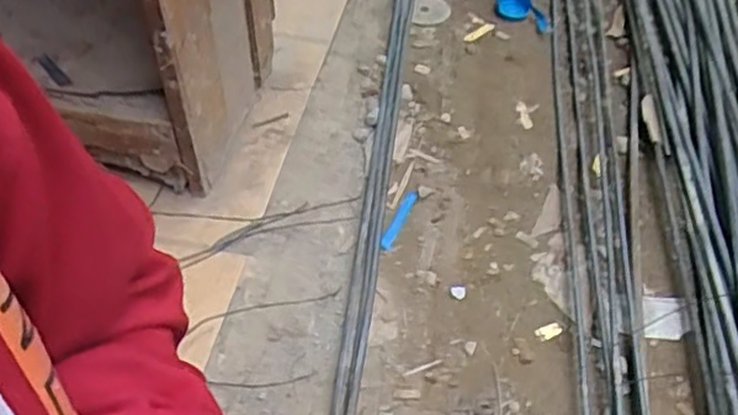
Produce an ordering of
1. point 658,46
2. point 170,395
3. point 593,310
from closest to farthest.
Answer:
point 170,395 → point 593,310 → point 658,46

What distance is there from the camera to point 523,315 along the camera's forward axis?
2.508 feet

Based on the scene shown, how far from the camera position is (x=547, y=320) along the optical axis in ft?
2.505

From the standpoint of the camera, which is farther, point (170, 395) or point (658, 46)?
point (658, 46)

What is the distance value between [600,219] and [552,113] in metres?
0.195

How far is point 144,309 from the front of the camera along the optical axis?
1.100 ft

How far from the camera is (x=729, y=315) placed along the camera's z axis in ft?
2.367

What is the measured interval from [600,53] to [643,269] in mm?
398

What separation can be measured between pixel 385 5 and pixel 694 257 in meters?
0.713

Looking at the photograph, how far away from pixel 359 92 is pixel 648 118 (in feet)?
1.308

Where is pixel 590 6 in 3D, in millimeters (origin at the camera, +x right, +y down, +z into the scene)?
(359, -325, 1127)

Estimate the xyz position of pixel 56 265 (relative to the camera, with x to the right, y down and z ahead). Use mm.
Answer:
(-113, 21, 259)

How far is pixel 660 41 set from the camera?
1.009 meters

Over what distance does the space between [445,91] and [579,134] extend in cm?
20.6

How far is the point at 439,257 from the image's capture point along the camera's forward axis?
819 mm

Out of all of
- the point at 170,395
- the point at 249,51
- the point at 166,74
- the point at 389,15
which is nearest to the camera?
the point at 170,395

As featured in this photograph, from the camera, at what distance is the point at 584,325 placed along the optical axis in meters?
0.757

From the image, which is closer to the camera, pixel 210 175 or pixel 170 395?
pixel 170 395

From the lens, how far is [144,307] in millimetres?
336

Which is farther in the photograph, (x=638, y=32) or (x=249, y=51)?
(x=638, y=32)

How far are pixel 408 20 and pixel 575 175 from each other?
434 mm

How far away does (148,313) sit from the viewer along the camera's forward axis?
13.21 inches

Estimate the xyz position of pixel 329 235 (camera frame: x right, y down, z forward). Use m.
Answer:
(-0.046, 0.034, 0.833)
